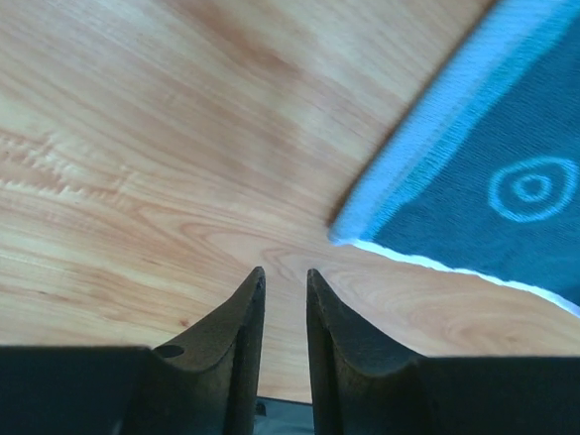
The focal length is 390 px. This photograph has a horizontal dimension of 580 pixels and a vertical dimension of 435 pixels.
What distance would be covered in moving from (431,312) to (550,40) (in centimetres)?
18.0

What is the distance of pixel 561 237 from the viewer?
0.667ft

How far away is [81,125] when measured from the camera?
0.430 ft

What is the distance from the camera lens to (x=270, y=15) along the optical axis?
0.113m

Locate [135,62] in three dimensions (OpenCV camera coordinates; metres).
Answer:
(-0.047, -0.047, 0.118)

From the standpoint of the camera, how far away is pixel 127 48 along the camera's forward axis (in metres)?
0.115

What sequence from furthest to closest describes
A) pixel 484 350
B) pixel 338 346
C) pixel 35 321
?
pixel 484 350
pixel 35 321
pixel 338 346

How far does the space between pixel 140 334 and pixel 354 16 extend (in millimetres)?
210

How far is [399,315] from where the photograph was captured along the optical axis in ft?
0.836

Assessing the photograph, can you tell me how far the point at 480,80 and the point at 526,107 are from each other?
25 millimetres

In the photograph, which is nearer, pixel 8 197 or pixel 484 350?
pixel 8 197

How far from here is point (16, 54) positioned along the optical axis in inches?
4.43

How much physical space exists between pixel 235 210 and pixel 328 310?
8.0 centimetres

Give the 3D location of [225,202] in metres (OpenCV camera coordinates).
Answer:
(-0.027, -0.006, 0.165)

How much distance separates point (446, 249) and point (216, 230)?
0.382 feet

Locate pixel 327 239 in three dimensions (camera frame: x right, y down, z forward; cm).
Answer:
(1.8, 1.1, 19.0)

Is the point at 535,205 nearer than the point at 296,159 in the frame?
No

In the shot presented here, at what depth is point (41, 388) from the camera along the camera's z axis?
1.22 inches

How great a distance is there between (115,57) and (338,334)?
0.336 feet

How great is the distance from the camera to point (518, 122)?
146 millimetres

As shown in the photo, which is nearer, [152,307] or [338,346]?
[338,346]

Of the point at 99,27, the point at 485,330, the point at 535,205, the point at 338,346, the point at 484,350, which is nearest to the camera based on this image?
the point at 338,346

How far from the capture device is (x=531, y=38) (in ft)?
0.403
